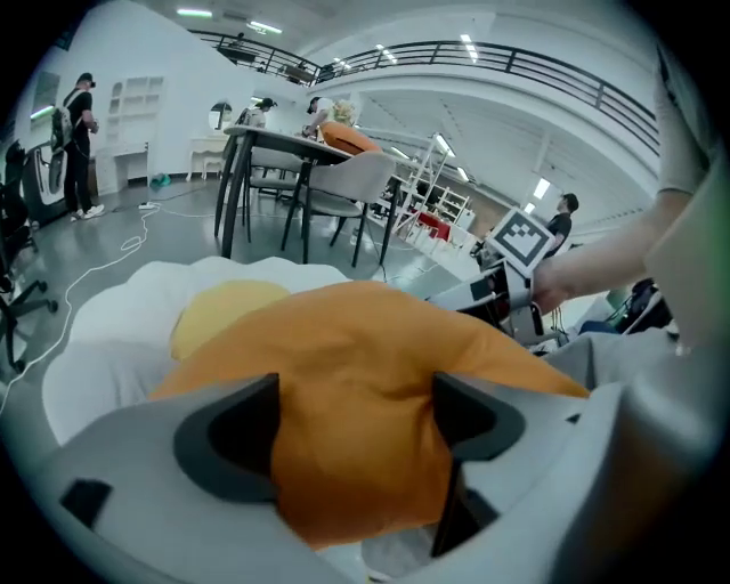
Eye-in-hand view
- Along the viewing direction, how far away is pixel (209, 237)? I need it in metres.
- approximately 0.986 m
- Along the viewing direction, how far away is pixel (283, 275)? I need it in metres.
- approximately 0.653 m
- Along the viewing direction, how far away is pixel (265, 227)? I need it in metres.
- approximately 1.377 m
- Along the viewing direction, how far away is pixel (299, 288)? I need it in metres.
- approximately 0.624 m
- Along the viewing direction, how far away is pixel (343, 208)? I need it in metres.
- approximately 1.023 m
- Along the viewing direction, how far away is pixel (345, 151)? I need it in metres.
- approximately 0.684 m
